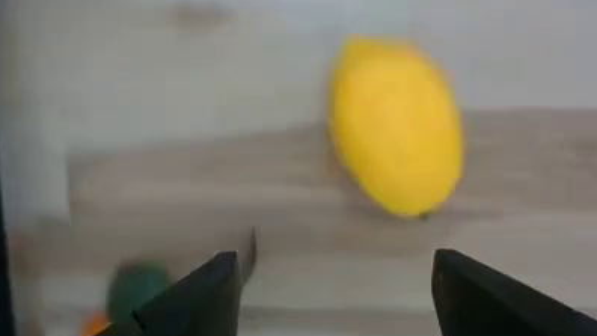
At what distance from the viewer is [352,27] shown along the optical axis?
0.704ft

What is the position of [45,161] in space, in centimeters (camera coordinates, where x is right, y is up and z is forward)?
(-11.6, 0.3, 22.2)

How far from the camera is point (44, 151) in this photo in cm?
22.1

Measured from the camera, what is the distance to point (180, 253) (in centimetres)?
22.6

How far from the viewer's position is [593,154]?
0.22 meters

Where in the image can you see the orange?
[95, 324]

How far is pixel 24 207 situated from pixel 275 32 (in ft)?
0.46

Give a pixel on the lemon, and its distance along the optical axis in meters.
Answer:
[395,124], 0.177 meters

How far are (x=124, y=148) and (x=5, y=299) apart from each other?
3.67 inches

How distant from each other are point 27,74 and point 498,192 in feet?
0.71

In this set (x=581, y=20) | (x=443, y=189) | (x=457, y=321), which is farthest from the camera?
(x=581, y=20)

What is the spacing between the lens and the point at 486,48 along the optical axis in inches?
8.46

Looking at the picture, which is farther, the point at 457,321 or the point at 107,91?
the point at 107,91

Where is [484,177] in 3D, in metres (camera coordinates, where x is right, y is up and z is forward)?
(0.084, -0.004, 0.221)

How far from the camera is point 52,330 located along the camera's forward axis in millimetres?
231

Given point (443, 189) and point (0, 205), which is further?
point (0, 205)

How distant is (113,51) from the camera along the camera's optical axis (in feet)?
0.71

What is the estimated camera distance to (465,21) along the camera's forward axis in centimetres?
21.4

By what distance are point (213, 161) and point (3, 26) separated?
0.11m
